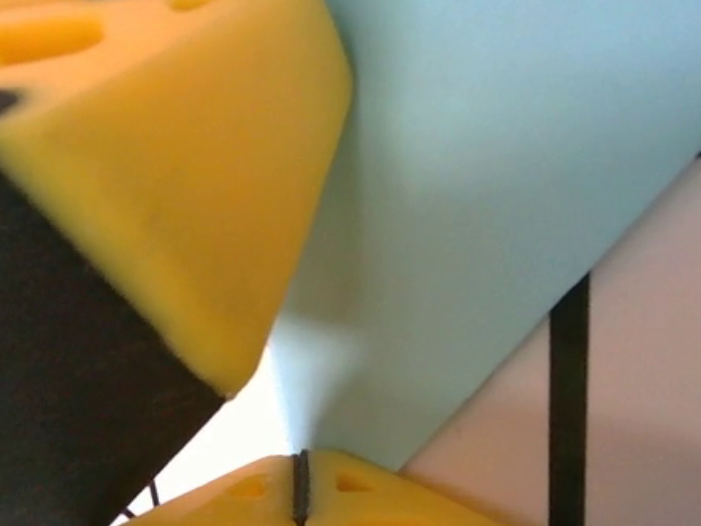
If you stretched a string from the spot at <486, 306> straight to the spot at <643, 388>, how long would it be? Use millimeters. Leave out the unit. 17
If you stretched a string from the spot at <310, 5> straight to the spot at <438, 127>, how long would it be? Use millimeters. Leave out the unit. 18
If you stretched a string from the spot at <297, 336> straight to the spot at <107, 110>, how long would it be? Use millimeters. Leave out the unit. 56
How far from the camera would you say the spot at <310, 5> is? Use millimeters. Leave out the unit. 62
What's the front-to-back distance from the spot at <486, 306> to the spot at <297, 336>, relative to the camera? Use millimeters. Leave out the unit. 22
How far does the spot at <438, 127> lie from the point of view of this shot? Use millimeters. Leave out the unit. 67
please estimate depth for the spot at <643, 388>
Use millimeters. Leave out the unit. 61
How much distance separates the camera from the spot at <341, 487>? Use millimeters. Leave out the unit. 81
